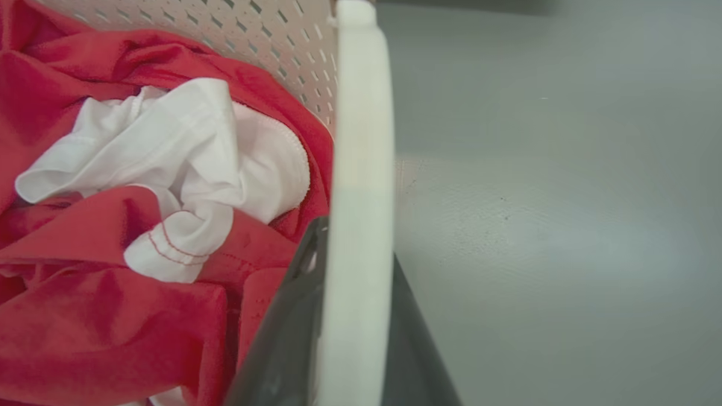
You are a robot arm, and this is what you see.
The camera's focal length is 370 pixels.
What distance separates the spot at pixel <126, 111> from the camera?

Roughly 158 mm.

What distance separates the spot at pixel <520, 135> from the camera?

Roughly 207 mm.

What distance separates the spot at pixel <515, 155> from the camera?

Roughly 207 mm.

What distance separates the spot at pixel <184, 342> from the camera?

Roughly 134 mm.

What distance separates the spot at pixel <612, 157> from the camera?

Roughly 198 mm.

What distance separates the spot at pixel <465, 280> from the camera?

Roughly 204 mm.

